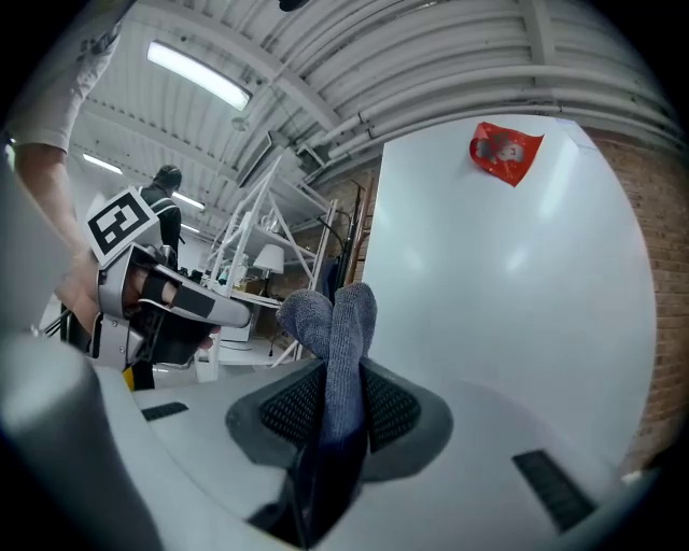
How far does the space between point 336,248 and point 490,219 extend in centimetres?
116.6

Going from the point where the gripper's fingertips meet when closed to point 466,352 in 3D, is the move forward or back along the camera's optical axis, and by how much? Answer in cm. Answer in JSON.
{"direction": "forward", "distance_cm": 5.6}

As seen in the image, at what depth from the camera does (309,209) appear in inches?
52.90

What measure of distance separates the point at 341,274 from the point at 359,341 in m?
0.717

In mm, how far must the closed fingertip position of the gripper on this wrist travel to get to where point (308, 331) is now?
24

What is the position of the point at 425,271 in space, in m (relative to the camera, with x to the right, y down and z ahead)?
(0.120, -0.011, 0.226)

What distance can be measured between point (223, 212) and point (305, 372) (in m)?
5.015

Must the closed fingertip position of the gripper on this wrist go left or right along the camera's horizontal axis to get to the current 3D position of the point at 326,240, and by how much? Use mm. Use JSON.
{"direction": "left", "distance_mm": 133}

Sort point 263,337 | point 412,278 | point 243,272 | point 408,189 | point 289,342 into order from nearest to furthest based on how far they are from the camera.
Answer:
1. point 412,278
2. point 408,189
3. point 243,272
4. point 289,342
5. point 263,337

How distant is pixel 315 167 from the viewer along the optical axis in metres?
1.625

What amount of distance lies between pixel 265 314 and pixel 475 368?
1.936m

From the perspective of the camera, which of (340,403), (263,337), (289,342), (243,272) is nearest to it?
(340,403)

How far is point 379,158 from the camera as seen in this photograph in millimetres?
1307

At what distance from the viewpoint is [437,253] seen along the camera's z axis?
0.221 metres

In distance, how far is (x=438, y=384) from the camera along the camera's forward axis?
170 millimetres

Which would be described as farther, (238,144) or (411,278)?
(238,144)

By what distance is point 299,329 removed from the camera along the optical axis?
11.1 centimetres

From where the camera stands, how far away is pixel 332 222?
131.4 cm

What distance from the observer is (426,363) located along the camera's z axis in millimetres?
189

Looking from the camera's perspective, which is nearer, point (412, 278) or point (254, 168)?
point (412, 278)

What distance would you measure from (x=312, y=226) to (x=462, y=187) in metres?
1.538

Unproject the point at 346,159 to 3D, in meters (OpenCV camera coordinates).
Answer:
(0.020, -1.301, 1.547)

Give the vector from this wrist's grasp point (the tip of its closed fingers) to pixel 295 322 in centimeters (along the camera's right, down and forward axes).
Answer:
(-2.9, -2.1, 0.9)

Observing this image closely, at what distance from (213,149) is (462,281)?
3.256m

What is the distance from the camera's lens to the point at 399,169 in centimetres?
31.1

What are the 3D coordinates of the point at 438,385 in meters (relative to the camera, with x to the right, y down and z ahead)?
(0.120, 0.136, 0.169)

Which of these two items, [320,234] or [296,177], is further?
[296,177]
